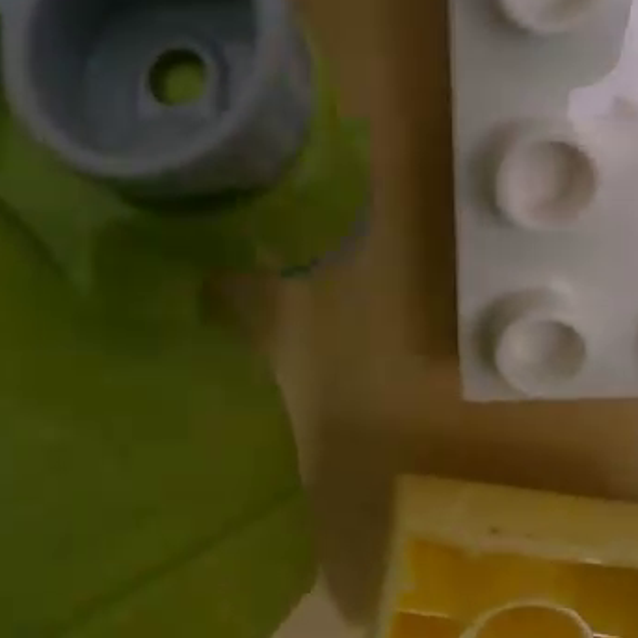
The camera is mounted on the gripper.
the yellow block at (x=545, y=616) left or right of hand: right
